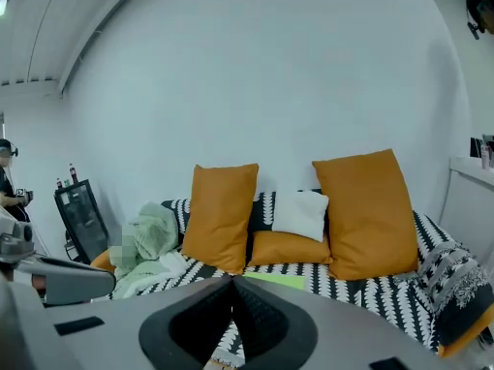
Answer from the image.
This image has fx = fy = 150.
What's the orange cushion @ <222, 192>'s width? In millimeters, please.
~291 mm
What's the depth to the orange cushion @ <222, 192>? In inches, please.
~26.0 in
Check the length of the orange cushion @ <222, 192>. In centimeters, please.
~47.6 cm
